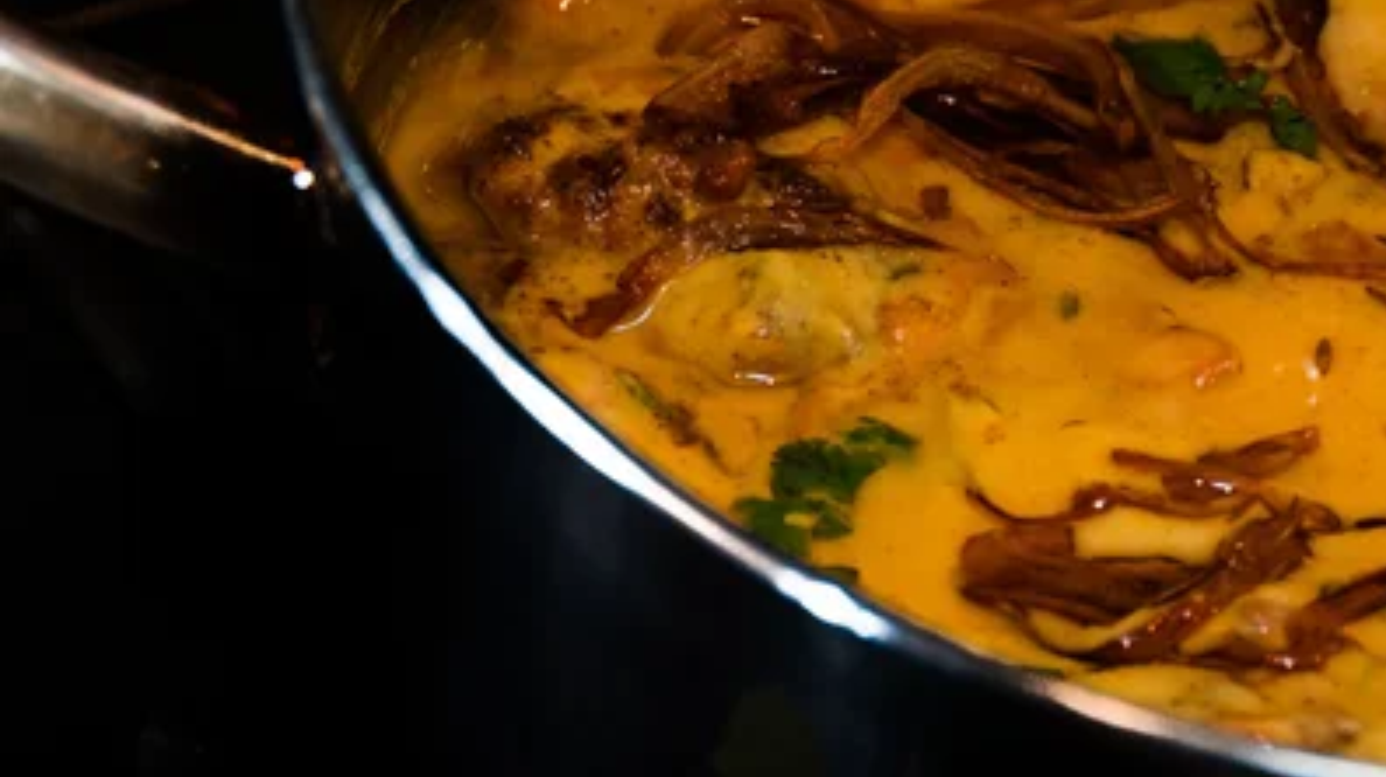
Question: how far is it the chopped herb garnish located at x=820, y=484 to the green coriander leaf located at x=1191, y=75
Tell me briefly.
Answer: 8.7 cm or so.

